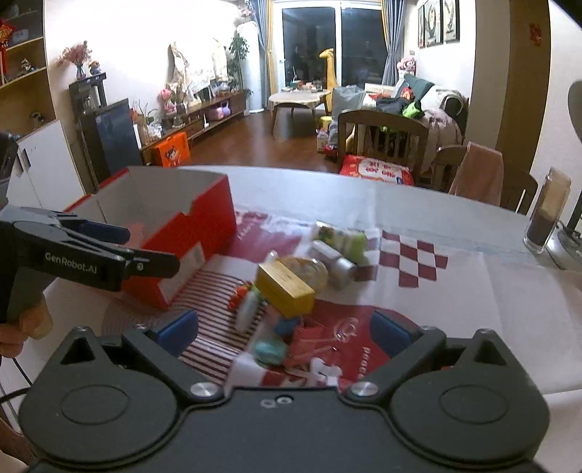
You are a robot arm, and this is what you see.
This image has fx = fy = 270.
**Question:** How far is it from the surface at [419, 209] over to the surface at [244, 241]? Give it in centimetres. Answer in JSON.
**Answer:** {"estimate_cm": 35.9}

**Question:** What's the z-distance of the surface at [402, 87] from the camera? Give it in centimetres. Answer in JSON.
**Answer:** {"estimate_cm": 302.3}

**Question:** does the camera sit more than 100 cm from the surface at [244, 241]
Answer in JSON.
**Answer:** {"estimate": false}

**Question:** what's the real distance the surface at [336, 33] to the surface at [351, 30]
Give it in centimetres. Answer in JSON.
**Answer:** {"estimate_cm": 26.5}

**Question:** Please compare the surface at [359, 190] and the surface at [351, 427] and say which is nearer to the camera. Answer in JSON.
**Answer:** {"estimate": "surface at [351, 427]"}

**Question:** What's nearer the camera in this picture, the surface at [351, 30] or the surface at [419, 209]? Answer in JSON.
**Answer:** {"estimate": "surface at [419, 209]"}

